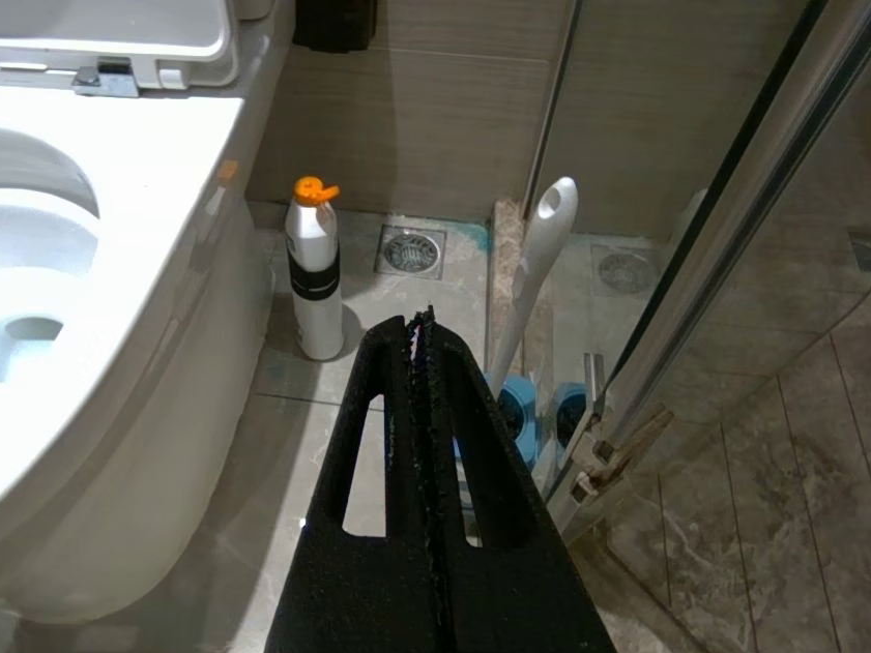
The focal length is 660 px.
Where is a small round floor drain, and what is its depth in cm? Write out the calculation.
Position in the image: (408, 251)
Endpoints: (383, 253), (437, 253)
Span in pixels = 437 − 383 = 54 px
True span ≈ 7.9 cm
Distance from the camera = focal length × true span ÷ span in pixels = 660 × 7.9 ÷ 54 = 96.6 cm
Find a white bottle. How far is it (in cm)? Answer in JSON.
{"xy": [312, 218], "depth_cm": 68.7}
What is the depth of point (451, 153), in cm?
91.1
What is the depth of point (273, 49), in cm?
59.1
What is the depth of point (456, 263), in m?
0.958
